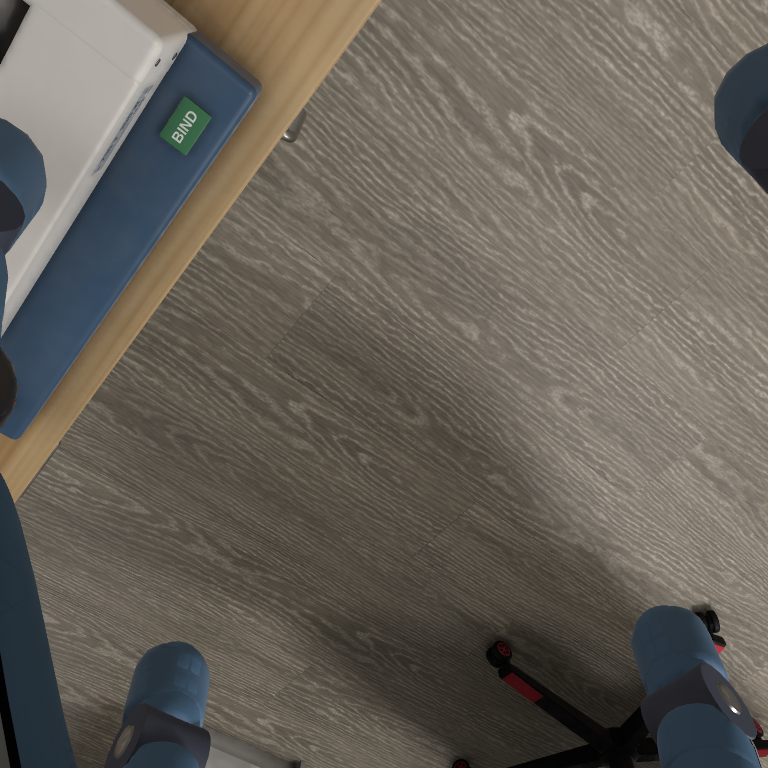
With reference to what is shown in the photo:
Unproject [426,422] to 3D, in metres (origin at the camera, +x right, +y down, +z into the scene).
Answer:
(0.106, 0.096, 1.695)

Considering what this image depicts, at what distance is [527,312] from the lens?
155.0 centimetres

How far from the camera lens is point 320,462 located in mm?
1750

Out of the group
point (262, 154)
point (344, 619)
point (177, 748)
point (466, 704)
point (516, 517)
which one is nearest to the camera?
point (177, 748)

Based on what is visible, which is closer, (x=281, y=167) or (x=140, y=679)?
(x=140, y=679)

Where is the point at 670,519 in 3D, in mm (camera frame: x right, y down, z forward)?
(789, 373, 1877)

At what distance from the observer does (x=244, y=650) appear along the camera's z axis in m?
2.11

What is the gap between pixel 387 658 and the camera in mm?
2143

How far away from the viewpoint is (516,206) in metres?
1.43

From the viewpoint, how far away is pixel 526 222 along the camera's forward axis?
144.4 cm

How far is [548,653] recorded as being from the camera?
214.9 centimetres

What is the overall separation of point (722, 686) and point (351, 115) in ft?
4.36

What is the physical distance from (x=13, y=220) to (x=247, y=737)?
8.514ft

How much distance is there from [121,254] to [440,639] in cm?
185.2

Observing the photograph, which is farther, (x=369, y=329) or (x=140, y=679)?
(x=369, y=329)

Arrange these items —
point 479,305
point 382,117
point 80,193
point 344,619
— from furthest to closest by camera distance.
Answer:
point 344,619, point 479,305, point 382,117, point 80,193

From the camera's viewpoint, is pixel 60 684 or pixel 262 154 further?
pixel 60 684

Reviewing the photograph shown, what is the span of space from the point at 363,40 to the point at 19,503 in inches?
56.21

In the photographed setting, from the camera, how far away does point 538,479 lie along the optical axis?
5.889 feet

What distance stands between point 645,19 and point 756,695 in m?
2.14

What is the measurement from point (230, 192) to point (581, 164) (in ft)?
3.39

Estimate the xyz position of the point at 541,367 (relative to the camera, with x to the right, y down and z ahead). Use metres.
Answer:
(0.375, -0.039, 1.623)

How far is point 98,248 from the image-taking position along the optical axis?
520 millimetres
